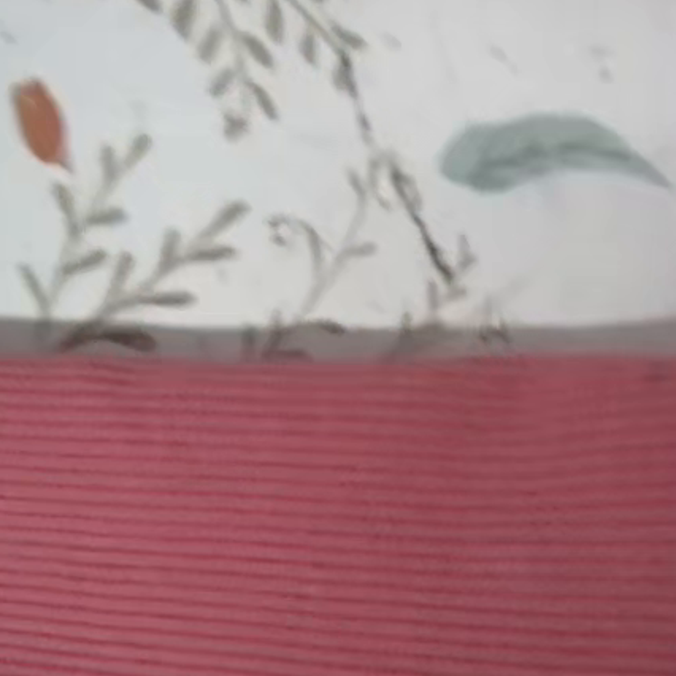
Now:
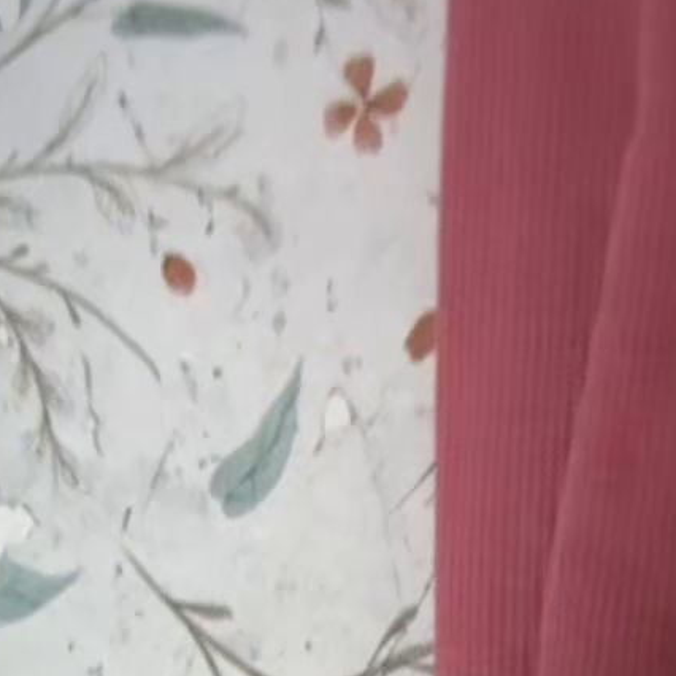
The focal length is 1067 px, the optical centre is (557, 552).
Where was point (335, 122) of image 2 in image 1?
out of view
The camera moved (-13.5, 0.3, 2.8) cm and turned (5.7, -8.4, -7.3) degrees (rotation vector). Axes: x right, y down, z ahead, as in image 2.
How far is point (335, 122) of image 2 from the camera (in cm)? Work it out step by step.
Same point in image 1: out of view, so can't triangulate
Depth by eye: about 16.7 cm
